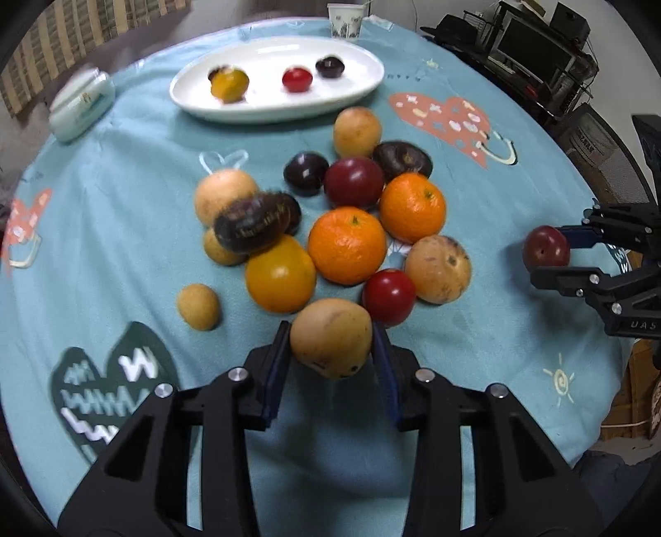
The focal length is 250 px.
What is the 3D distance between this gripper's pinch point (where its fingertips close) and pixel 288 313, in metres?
0.026

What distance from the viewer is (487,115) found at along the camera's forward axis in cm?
26.5

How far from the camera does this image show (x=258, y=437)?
0.108 metres

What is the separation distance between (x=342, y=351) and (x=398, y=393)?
0.032 meters

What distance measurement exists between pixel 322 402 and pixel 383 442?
4.3cm

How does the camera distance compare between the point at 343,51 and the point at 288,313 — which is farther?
the point at 343,51

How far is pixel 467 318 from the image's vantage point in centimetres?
14.9

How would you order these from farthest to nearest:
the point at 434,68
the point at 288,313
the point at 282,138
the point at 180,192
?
the point at 434,68, the point at 282,138, the point at 180,192, the point at 288,313

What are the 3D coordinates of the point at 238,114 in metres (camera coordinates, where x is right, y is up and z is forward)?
(-0.076, 0.123, 0.175)

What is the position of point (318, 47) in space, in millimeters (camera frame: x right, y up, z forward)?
(-18, 320, 277)

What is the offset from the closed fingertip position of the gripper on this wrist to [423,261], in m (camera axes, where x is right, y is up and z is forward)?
(0.051, 0.035, 0.002)

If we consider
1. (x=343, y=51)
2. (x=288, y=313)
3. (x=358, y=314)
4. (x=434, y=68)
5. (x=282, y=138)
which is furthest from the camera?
(x=434, y=68)

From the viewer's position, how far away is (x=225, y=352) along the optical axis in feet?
0.419

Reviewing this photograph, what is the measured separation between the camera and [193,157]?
0.603 ft

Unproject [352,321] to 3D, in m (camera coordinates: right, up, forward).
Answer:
(0.009, -0.024, 0.103)

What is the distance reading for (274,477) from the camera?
0.323 feet

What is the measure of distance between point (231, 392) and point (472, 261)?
17.6 cm

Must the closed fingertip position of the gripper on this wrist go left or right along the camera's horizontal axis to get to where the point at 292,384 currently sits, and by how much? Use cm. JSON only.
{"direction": "left", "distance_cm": 2.0}

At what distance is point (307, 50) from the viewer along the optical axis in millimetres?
280

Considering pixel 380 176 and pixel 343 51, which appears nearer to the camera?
pixel 380 176

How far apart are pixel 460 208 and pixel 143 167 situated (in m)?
0.290

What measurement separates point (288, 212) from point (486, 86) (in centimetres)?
44.7

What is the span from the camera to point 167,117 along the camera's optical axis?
0.706 feet

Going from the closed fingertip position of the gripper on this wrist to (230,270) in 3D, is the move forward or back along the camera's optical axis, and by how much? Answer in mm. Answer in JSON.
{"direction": "forward", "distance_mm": 19}

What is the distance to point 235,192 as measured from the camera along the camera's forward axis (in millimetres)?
146

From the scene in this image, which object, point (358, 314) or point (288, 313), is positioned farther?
point (288, 313)

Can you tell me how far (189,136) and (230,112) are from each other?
62mm
